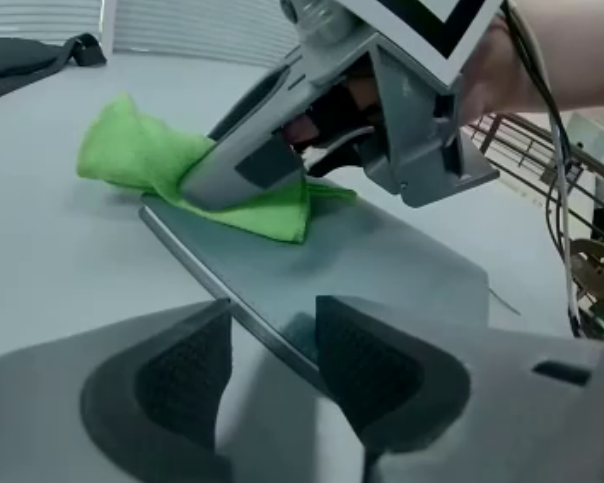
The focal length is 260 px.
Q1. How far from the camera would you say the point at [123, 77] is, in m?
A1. about 0.338 m

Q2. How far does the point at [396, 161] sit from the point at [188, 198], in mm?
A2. about 115 mm

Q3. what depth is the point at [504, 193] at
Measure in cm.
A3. about 44.9 cm

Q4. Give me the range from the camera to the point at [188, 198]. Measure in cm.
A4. about 13.8 cm

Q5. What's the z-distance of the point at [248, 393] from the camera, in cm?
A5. about 10.1 cm

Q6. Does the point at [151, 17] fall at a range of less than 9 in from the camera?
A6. nope

